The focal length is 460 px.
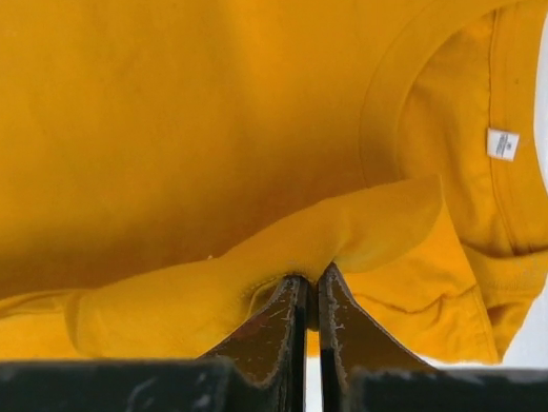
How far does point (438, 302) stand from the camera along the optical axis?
9.51 inches

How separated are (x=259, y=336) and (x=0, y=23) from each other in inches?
9.27

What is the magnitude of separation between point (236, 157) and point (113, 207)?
0.244 ft

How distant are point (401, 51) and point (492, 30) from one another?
4.9 centimetres

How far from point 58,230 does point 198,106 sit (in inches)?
4.18

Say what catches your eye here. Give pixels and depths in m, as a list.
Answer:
- white neck label (503, 143): 0.232 m

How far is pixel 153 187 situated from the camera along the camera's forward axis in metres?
0.258

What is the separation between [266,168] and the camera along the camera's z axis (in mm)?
251

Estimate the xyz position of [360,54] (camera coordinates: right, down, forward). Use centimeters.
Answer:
(4.5, -7.9, 23.2)

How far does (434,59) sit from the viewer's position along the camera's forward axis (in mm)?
230

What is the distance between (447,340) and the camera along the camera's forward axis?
0.819 ft

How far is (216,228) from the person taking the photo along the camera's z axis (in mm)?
261

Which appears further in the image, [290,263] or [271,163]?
[271,163]

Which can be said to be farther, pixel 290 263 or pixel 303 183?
pixel 303 183

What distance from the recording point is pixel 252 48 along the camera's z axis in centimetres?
23.6

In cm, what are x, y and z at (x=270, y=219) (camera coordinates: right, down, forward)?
(-0.1, 0.8, 25.8)

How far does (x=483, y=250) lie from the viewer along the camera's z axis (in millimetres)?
250

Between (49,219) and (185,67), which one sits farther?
(49,219)
